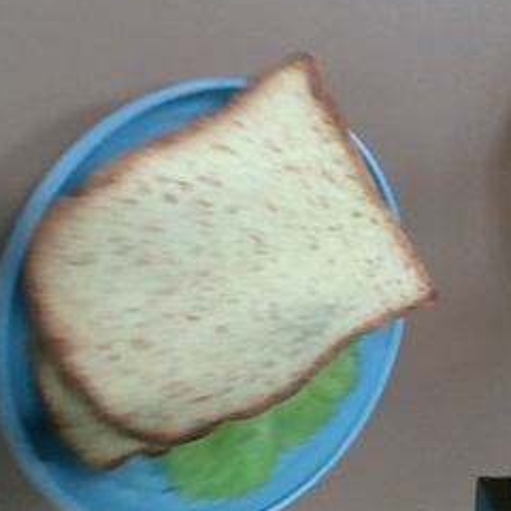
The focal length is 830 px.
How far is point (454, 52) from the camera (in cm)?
44.9
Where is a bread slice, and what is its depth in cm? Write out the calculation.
Pixel: (226, 254)
Opposite edges: (56, 362), (372, 180)
Apparent span = √((372 - 56)² + (362 - 180)²) = 365 px
Physical span ≈ 14.3 cm
Distance from the camera = focal length · physical span / apparent span = 830 · 14.3 / 365 = 32.5 cm
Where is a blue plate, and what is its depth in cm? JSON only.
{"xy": [126, 503], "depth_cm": 34.9}
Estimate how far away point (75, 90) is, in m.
0.330
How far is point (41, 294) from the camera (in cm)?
30.4
